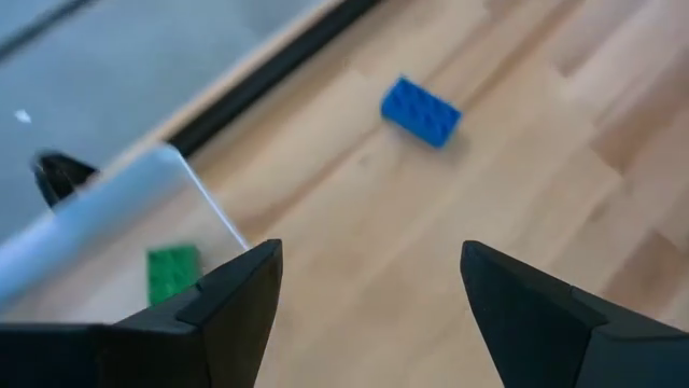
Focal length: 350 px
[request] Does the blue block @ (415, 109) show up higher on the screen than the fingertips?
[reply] yes
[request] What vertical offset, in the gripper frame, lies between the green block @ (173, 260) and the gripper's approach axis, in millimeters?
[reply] down 81
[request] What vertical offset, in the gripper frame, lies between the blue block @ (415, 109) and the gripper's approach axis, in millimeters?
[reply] up 24
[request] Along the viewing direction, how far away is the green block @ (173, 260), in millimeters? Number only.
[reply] 266
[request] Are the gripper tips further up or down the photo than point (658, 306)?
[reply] up
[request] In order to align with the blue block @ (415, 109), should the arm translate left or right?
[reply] right
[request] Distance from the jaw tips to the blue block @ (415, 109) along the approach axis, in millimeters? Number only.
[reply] 208
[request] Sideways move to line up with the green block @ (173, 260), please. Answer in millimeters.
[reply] left 143
